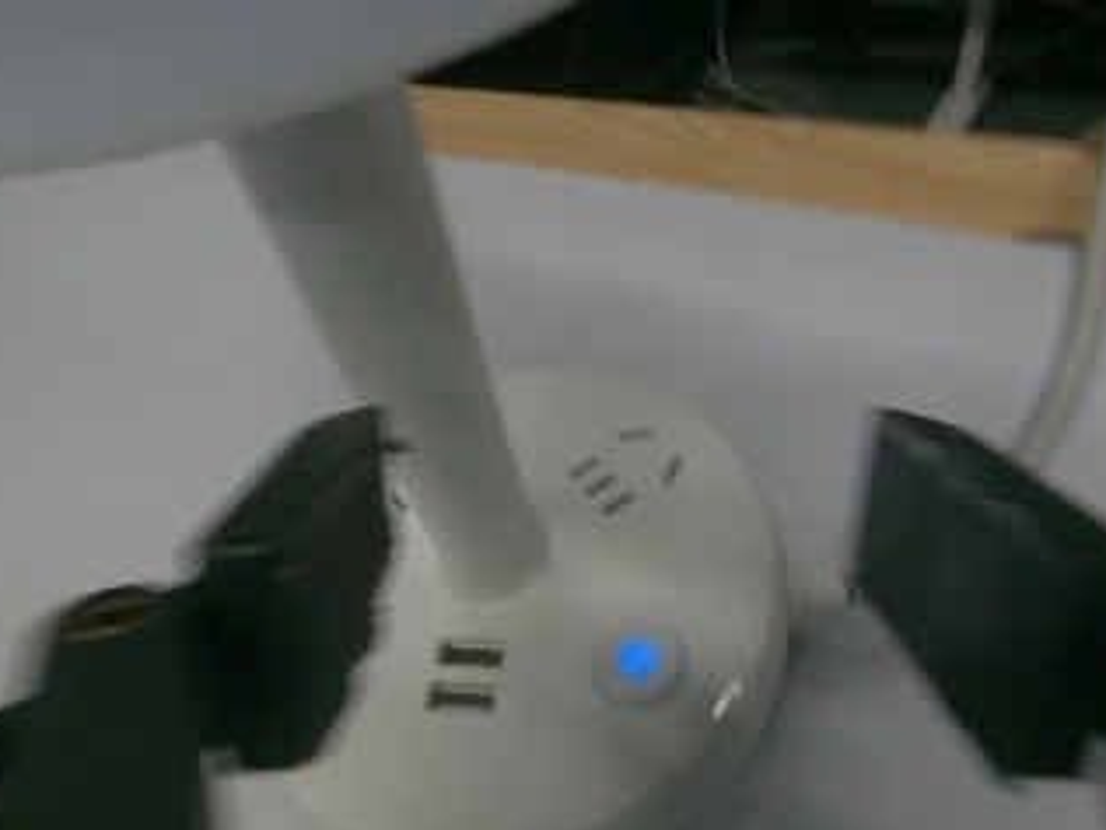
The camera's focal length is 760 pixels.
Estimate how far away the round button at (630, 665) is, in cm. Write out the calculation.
Real size ≈ 1.5 cm
Opposite edges: (596, 665), (680, 665)
Apparent size = 680 − 596 = 84 px
Distance = focal length × real size / apparent size = 760 × 1.5 / 84 = 13.6 cm
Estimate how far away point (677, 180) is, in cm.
33.5
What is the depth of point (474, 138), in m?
0.392
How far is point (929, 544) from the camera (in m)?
0.081
